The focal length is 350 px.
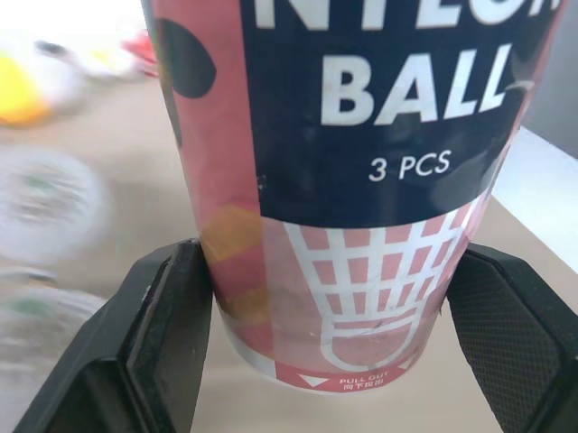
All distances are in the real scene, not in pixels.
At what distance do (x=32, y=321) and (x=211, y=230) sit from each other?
0.417 feet

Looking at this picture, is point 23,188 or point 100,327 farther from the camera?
point 23,188

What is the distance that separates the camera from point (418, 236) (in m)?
0.058

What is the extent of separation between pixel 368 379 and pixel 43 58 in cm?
40.3

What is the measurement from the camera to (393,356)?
0.078 meters

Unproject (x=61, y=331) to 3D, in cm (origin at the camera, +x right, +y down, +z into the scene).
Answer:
(-8.9, 4.4, 13.7)

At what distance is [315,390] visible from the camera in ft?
0.266

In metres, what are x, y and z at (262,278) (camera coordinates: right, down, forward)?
(-0.005, 0.011, 0.064)

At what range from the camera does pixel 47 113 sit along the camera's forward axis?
302 millimetres

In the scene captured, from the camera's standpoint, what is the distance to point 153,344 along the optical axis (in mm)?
58

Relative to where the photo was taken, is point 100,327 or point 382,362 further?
point 382,362

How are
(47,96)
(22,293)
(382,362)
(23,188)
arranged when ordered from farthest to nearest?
(47,96)
(23,188)
(22,293)
(382,362)

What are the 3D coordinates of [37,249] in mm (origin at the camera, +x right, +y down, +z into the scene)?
(-127, 16, 178)

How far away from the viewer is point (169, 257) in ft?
0.241

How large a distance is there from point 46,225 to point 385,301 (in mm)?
196

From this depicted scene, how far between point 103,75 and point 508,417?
419 millimetres

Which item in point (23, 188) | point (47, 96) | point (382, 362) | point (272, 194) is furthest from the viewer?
point (47, 96)

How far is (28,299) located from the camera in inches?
5.99

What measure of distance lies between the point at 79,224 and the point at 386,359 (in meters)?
0.179

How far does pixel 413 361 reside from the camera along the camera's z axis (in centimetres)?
8.5

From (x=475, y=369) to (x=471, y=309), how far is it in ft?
0.042

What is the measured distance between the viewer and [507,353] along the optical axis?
0.221 feet
